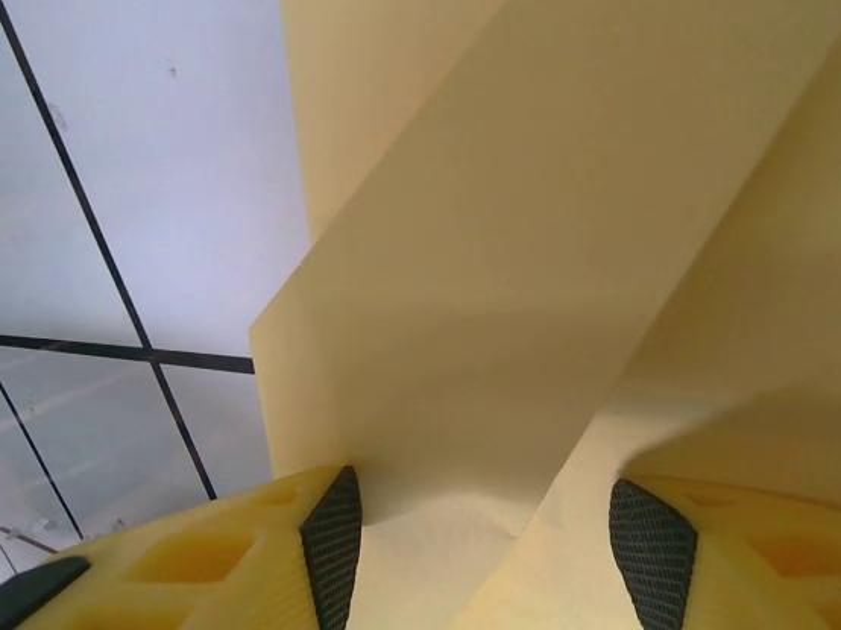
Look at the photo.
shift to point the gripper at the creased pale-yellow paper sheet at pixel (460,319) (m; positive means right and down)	-0.006, -0.028
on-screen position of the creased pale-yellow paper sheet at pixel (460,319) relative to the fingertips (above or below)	above
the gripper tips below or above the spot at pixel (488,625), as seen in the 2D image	above
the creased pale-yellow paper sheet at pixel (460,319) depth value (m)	0.086
